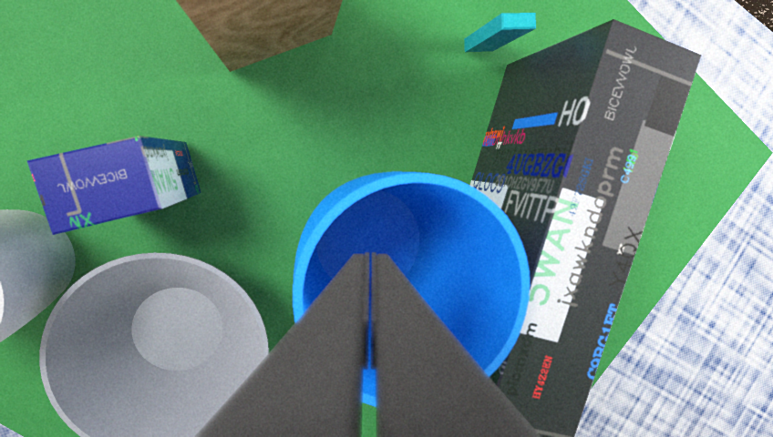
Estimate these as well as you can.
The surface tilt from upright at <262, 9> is 0 deg.
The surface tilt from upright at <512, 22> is 89 deg.
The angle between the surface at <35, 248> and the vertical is 2 deg.
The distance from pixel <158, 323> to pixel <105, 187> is 110 mm.
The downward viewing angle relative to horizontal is 78 deg.
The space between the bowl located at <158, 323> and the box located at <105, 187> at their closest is 18 mm.
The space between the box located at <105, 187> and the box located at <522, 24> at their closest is 157 mm.
